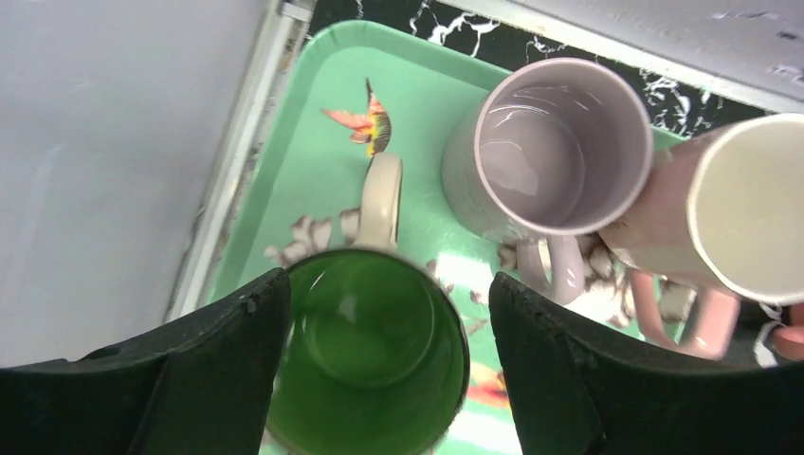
Question: sideways offset the pink mug near (749, 204) vs gripper
Report lengths in m. Return JSON. Use signs: + is left.
Answer: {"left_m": -0.168}

Question: Estimate how much forward motion is left before the fingertips draw even with the green tray near (313, 172). Report lengths in m. Return JSON.
Answer: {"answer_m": 0.135}

Question: How far must I push the gripper forward so the fingertips line up with the purple mug near (558, 142), in m? Return JSON.
Answer: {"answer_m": 0.144}

Question: Left/right offset of the purple mug near (558, 142) with respect to the end effector, in m? Return JSON. Use signs: + is left.
Answer: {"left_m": -0.115}

Question: how much further does the gripper need to advance to be level with the pink mug near (749, 204)
Report lengths in m. Return JSON.
Answer: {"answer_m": 0.048}

